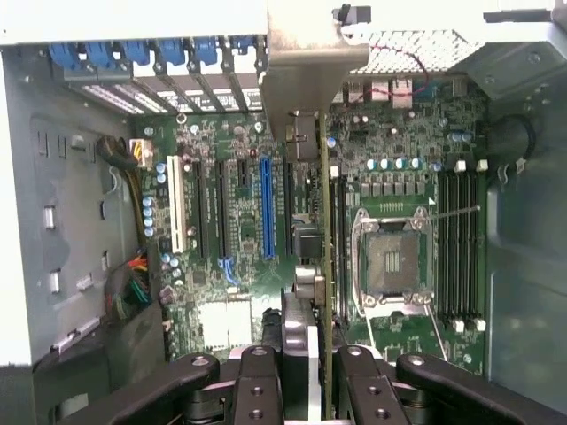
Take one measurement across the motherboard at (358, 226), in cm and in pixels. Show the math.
Real span ≈ 31.6 cm
Endpoints: (144, 226), (485, 226)
Span in the image = 485 - 144 = 341 px
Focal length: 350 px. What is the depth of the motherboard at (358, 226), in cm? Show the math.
Distance from the camera = focal length × real span / span in the image = 350 × 31.6 / 341 = 32.4 cm
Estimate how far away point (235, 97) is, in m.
0.270
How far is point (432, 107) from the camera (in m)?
0.319
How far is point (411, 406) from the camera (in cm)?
9.4
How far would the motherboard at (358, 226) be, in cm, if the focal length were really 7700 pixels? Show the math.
Distance from the camera = focal length × real span / span in the image = 7700 × 31.6 / 341 = 713.5 cm
